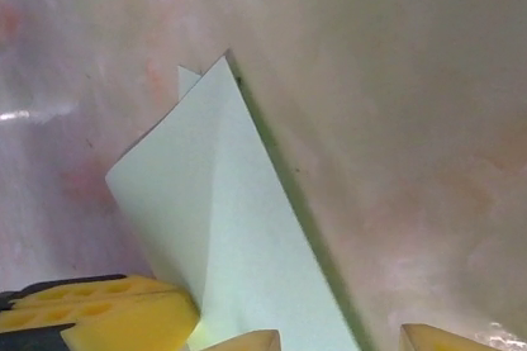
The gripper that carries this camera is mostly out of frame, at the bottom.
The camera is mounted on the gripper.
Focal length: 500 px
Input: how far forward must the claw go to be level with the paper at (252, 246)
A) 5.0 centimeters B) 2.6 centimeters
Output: A
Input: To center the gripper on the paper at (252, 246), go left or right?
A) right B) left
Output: B
